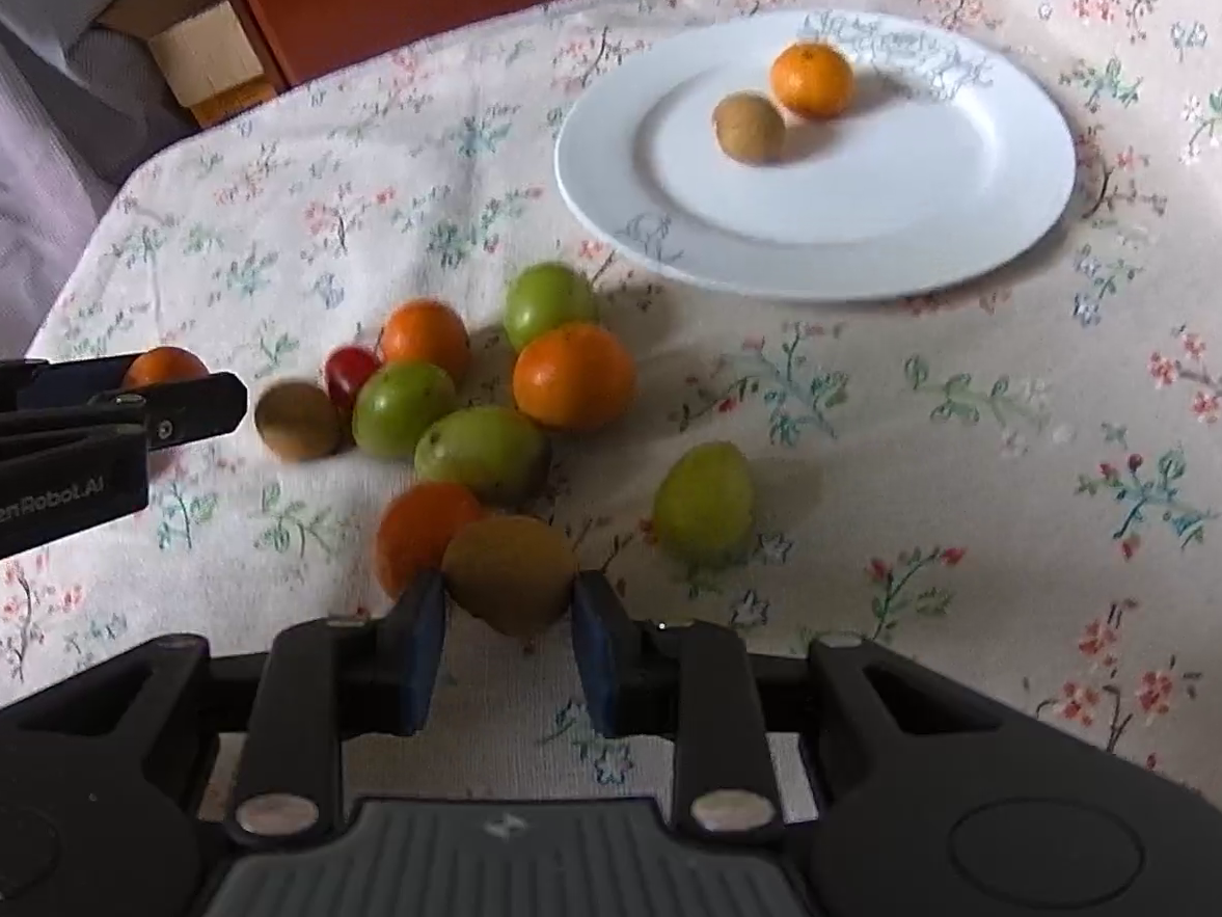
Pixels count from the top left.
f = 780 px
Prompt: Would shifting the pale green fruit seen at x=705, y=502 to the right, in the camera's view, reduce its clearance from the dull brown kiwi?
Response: no

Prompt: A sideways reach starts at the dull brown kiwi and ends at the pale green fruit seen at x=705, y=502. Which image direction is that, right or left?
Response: right

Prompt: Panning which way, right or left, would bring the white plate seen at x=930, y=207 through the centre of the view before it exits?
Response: right

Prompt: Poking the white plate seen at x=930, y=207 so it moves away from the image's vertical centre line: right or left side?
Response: left

